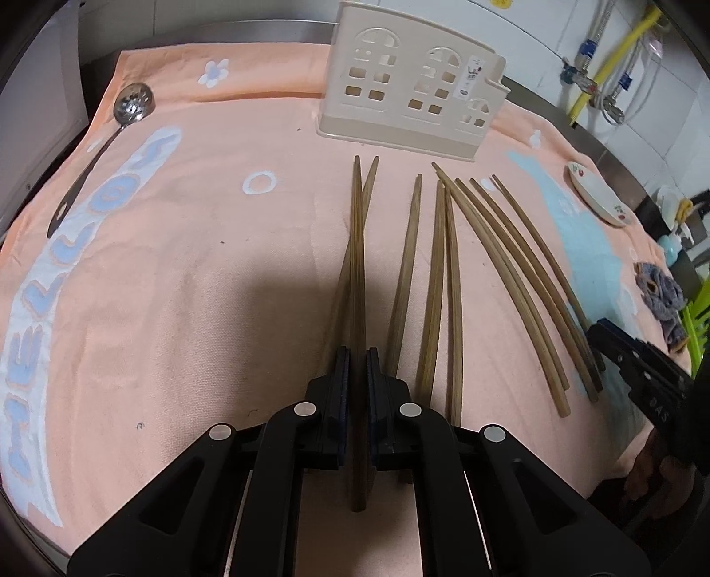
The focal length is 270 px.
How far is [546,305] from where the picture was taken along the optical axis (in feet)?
0.593

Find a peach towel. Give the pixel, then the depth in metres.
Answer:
(187, 276), 0.130 metres

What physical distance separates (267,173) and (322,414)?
181 millimetres

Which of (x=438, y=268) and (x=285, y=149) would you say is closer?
(x=438, y=268)

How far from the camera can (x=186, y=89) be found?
24.0 centimetres

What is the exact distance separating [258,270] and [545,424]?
0.198 metres

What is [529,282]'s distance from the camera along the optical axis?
0.191 metres

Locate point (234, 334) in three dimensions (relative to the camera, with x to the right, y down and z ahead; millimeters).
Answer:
(-59, 23, 121)

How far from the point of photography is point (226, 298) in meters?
0.129

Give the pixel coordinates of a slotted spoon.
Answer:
(131, 103)

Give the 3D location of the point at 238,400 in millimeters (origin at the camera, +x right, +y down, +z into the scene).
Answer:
(-52, 50, 105)

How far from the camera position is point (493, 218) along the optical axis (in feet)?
0.715

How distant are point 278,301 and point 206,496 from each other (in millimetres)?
103

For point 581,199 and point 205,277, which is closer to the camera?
point 205,277

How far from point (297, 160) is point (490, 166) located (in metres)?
0.243

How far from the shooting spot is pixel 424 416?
0.075 m

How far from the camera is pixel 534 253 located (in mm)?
216

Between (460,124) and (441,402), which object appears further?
(460,124)

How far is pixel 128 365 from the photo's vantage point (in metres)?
0.096
